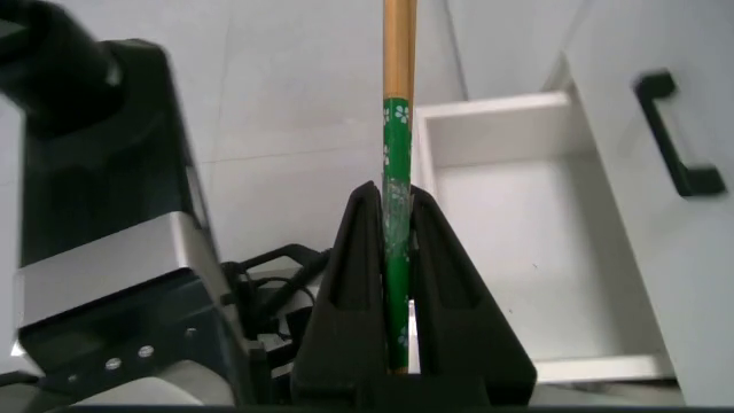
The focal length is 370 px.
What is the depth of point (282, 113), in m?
1.142
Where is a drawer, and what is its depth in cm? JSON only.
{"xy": [508, 168], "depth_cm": 56.9}
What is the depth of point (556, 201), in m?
0.541
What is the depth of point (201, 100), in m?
1.226
